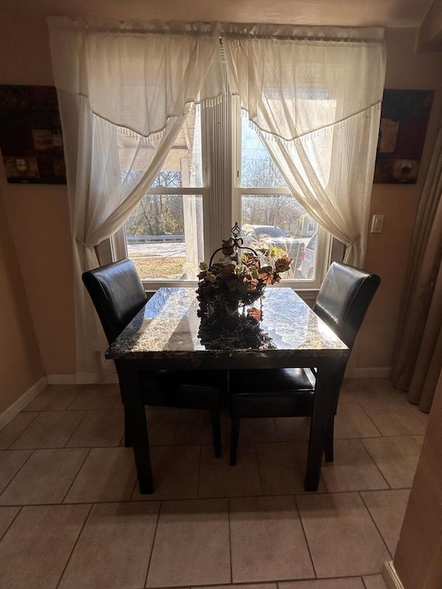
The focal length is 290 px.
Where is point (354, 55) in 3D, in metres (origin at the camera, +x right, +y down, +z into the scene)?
(0.77, -1.38, 1.70)

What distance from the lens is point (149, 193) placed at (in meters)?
2.03

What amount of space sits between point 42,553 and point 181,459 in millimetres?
653

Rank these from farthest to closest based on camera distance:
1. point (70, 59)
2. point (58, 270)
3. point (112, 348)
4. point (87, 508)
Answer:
point (58, 270) → point (70, 59) → point (87, 508) → point (112, 348)

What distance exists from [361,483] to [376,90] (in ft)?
7.11

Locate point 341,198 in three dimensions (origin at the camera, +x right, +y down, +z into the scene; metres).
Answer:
(0.78, -0.62, 1.87)

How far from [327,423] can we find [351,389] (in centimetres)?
93

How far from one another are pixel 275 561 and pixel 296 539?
13 cm

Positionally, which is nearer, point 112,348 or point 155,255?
point 112,348

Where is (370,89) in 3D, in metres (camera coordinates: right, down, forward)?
(0.88, -1.20, 1.72)

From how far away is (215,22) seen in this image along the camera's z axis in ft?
5.42

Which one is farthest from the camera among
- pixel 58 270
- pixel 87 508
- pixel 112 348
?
pixel 58 270

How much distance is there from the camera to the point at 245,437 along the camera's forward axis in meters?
1.69

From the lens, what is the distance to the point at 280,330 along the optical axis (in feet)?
4.16

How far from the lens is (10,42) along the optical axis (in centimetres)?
173

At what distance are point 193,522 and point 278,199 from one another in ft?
6.26

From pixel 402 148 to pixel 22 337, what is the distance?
9.32 ft

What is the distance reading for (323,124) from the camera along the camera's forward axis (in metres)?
1.75

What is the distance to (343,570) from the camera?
1027 mm

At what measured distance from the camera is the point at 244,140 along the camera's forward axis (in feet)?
6.35

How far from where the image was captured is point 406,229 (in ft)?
6.60

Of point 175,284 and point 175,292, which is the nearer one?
point 175,292

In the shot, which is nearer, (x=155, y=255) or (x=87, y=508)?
(x=87, y=508)
